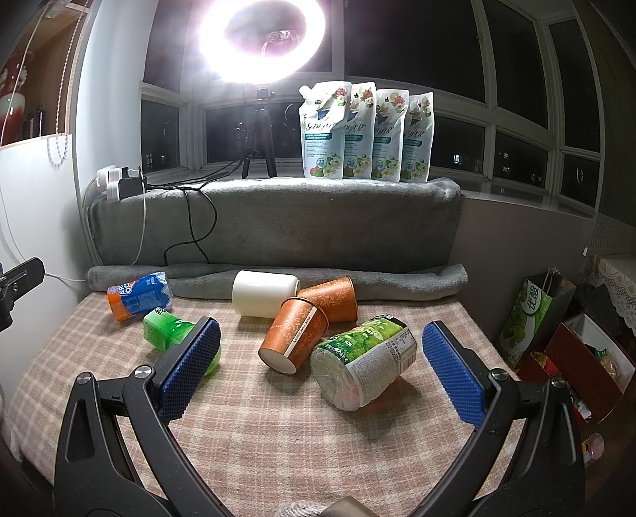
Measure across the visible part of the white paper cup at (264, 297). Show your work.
True size ≈ 6.8 cm
Endpoints: (262, 317), (267, 273)
Size in the image = √((267 - 262)² + (317 - 273)²) = 44 px
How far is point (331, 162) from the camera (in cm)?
48.6
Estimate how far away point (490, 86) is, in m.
0.90
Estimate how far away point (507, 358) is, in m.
0.51
